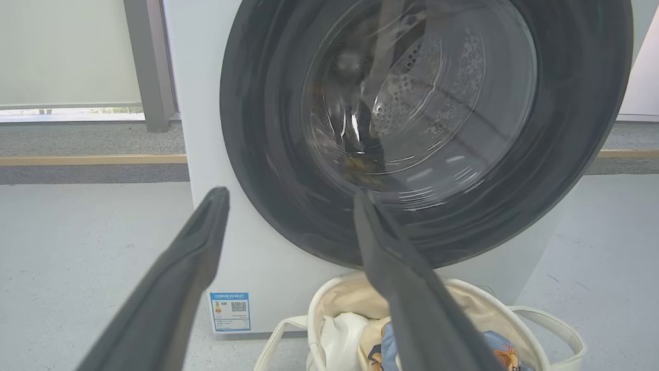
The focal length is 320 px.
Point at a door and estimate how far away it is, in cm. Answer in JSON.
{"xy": [584, 67], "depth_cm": 35.2}
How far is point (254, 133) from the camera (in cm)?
37.2
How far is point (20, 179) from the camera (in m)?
1.139
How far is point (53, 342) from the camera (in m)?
0.600
